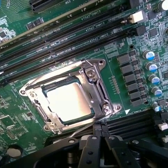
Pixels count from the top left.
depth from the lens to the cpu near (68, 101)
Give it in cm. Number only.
15.0

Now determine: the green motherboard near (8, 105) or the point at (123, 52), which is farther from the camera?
green motherboard near (8, 105)

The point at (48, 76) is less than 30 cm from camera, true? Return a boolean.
True

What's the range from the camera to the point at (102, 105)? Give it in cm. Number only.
15.4

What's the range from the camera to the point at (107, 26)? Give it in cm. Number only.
12.0

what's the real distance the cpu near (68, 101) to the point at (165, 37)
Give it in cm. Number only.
11.3

